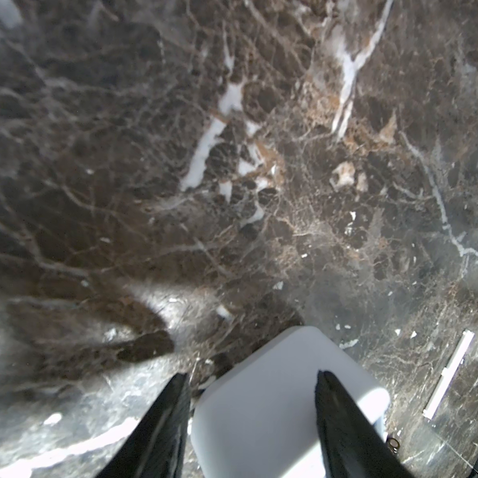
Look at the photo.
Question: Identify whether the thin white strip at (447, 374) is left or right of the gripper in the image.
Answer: right

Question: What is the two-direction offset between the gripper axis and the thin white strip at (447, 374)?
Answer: right by 20.9 cm; down by 16.2 cm

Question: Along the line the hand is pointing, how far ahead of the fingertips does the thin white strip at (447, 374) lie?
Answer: 12.4 cm

